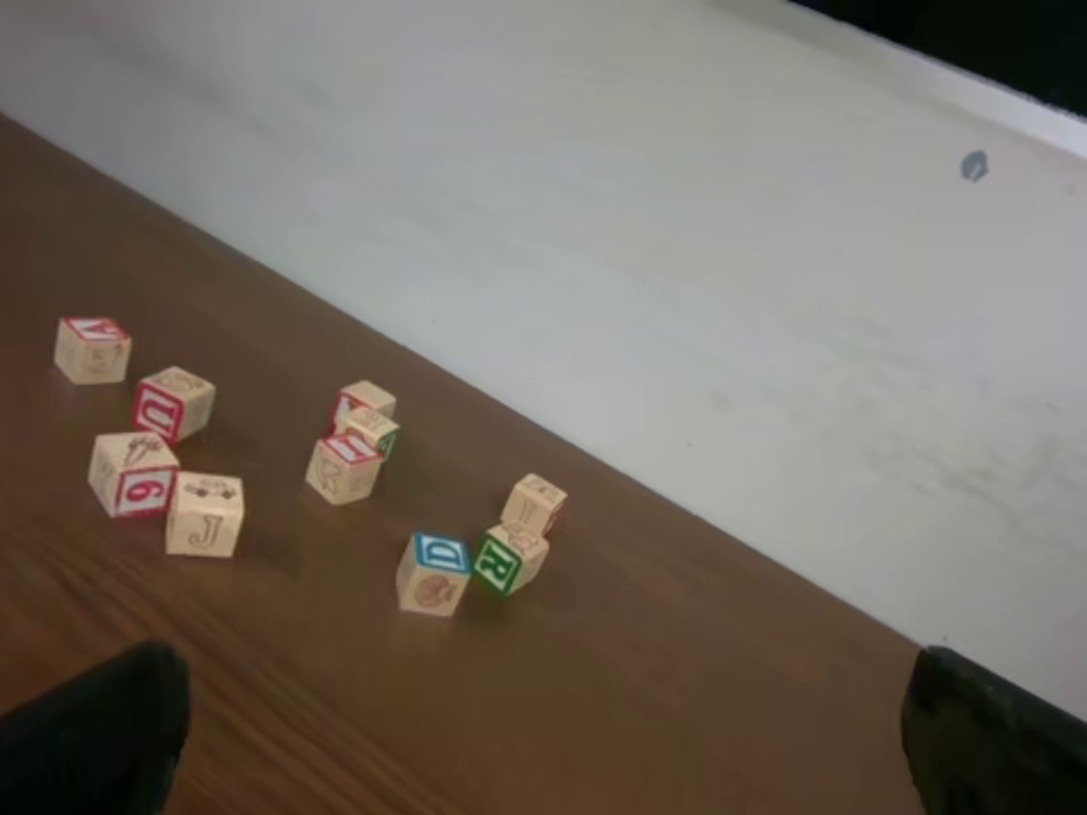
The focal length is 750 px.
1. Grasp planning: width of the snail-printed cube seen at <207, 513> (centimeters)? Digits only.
3.2
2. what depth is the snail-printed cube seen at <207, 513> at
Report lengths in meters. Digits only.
0.355
